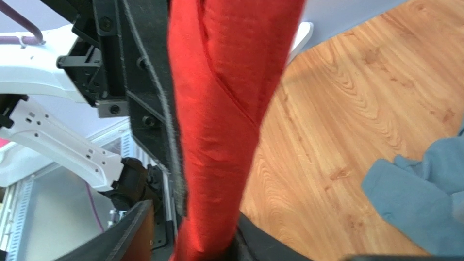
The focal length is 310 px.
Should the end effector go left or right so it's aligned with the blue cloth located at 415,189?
right

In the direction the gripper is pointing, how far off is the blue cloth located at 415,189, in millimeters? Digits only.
165

